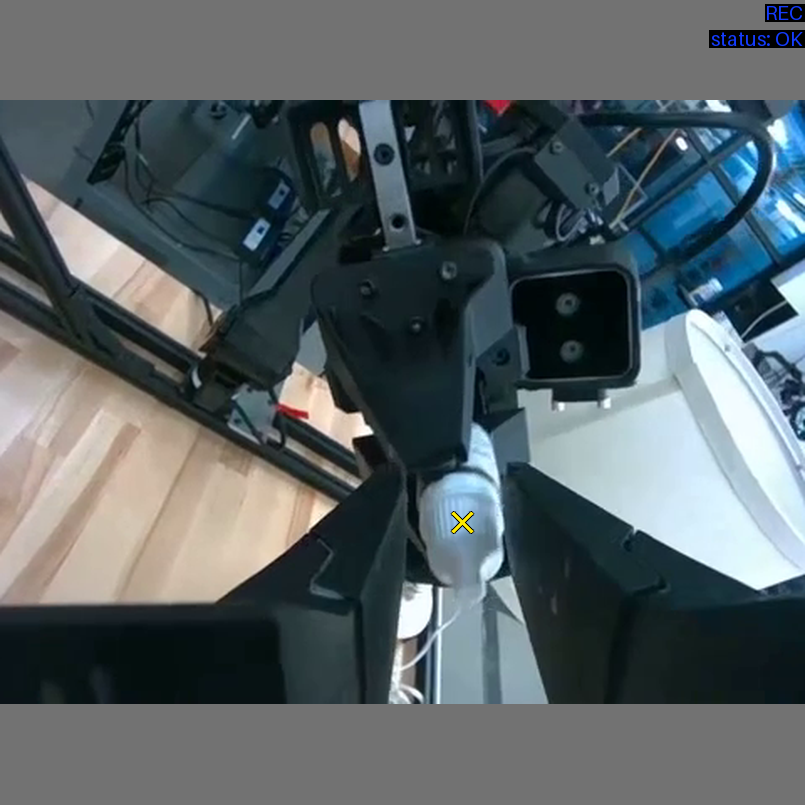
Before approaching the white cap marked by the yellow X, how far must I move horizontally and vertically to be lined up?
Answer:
Left: 0.0 centimeters, down: 0.5 centimeters.
